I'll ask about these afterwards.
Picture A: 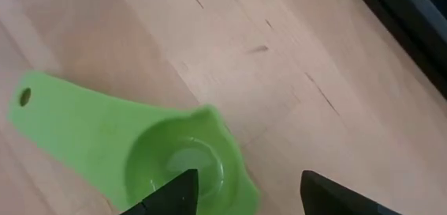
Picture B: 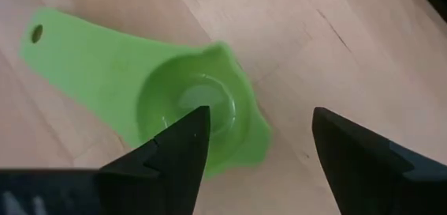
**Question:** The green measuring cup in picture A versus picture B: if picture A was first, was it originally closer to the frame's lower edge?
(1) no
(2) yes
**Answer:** (2) yes

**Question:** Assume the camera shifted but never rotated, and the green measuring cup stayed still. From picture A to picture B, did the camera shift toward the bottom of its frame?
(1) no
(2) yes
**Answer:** (2) yes

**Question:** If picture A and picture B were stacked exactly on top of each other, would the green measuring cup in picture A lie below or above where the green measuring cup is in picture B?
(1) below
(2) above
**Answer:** (1) below

